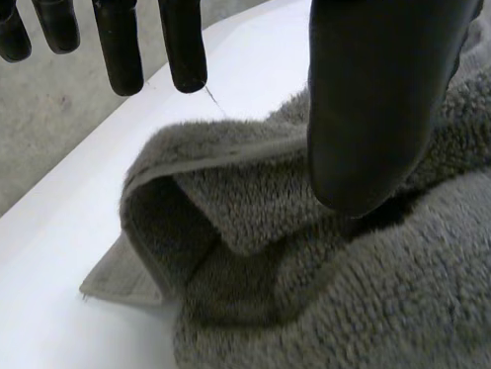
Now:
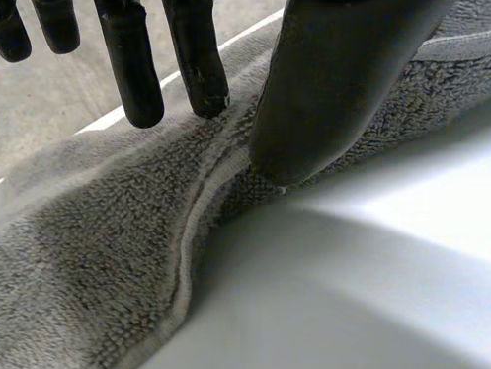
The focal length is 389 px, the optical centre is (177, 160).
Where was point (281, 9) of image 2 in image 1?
[155, 73]
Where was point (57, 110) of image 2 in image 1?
out of view
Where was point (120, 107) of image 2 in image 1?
[21, 201]
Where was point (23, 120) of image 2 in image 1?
out of view
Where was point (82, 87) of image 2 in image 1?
out of view
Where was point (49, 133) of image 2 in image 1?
out of view
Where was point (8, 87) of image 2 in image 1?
out of view
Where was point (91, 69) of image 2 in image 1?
out of view
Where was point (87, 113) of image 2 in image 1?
out of view
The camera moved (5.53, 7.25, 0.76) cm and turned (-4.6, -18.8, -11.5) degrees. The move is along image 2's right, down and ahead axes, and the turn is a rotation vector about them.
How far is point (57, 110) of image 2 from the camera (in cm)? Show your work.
Match in image 1: out of view, so can't triangulate
Estimated depth ≈ 61.9 cm
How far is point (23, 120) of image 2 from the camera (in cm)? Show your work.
Match in image 1: out of view, so can't triangulate
Estimated depth ≈ 59.9 cm
